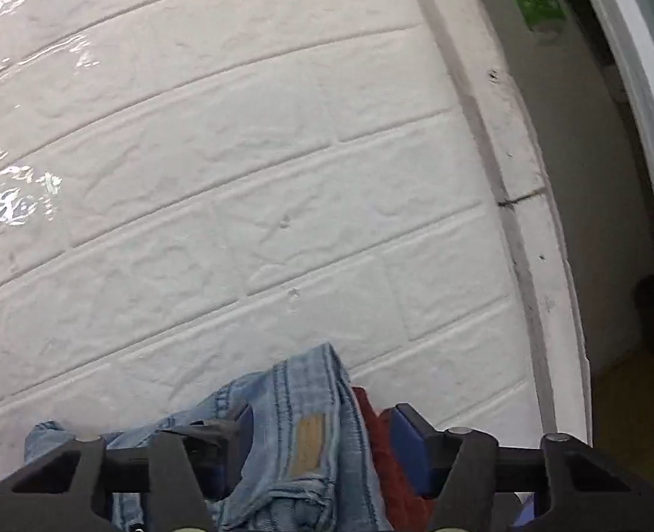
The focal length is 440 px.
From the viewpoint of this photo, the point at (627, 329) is 1.48 m away.
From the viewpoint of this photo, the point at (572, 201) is 1.40 m away.
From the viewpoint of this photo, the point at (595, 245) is 1.42 m away.
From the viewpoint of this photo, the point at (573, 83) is 1.37 m away.
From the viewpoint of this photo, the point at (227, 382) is 0.29 m away.
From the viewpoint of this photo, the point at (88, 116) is 0.26 m away.
